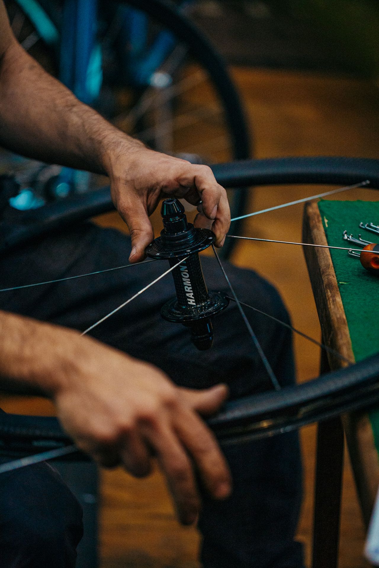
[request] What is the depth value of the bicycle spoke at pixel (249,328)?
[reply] Approximately 79.3 centimetres
